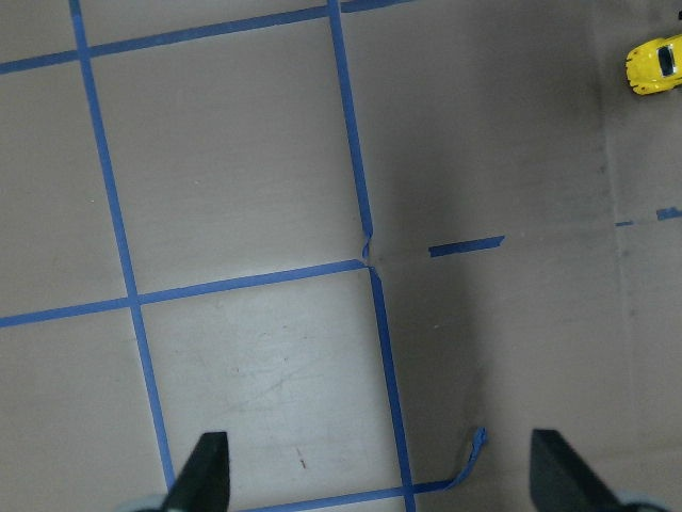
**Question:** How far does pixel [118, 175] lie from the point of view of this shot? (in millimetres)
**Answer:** 481 millimeters

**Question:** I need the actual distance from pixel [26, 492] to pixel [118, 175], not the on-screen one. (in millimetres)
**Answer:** 347 millimeters

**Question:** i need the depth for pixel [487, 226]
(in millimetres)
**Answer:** 483 millimeters

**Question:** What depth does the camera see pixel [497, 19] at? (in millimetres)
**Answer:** 464 millimeters

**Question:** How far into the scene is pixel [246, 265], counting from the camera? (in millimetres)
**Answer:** 488 millimeters

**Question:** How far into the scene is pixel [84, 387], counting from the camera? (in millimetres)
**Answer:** 502 millimeters

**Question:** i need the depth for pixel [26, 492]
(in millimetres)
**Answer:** 513 millimeters

